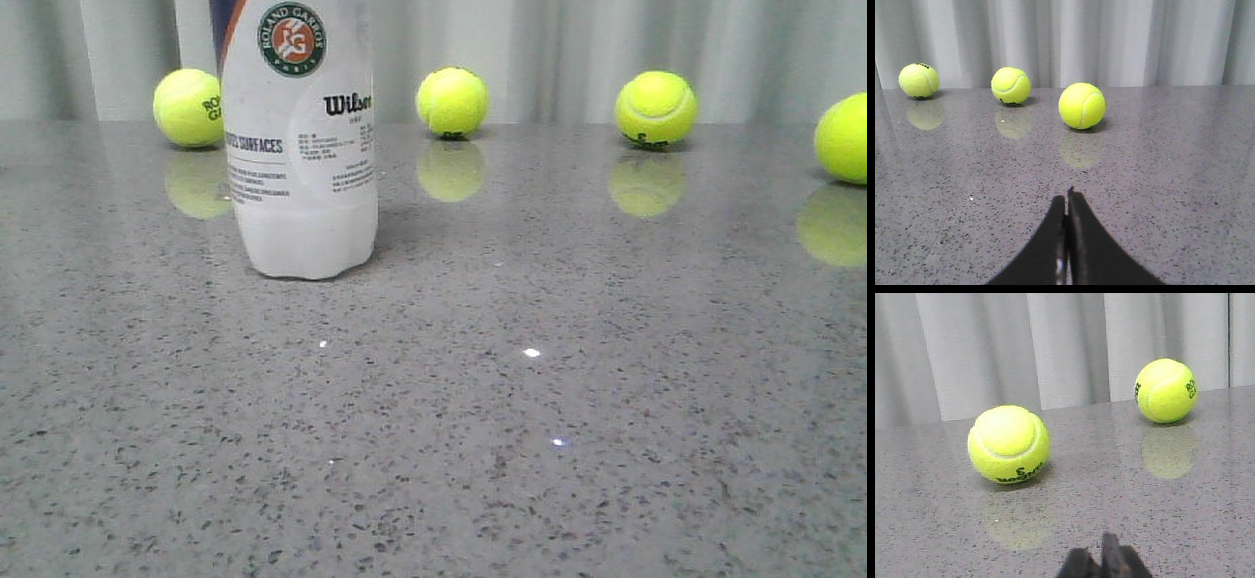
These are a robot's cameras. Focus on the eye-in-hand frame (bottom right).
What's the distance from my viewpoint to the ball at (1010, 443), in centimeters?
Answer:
41.2 cm
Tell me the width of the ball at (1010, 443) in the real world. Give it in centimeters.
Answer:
7.2 cm
